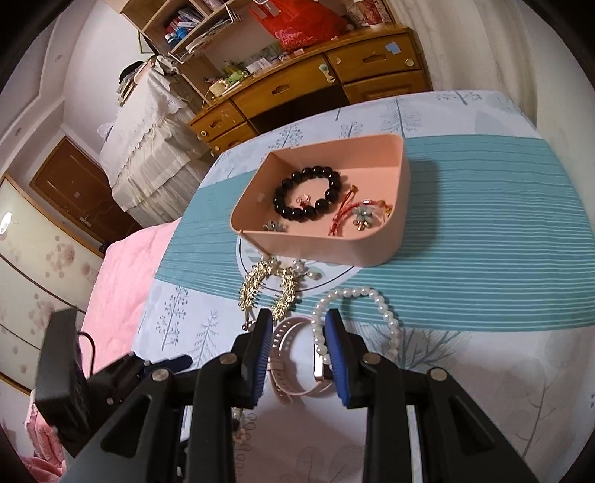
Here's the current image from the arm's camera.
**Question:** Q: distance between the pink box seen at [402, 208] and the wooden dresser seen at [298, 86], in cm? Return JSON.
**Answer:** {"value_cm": 88.6}

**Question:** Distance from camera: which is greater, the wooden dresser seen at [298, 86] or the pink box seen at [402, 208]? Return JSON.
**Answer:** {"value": "wooden dresser"}

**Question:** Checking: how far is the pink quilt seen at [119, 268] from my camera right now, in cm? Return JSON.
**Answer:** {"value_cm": 100.8}

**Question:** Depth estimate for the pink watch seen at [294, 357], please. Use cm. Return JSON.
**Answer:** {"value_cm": 18.0}

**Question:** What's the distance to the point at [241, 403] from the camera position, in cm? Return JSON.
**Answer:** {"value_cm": 6.6}

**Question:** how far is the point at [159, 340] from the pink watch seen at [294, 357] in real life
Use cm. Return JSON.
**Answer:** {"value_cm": 24.5}

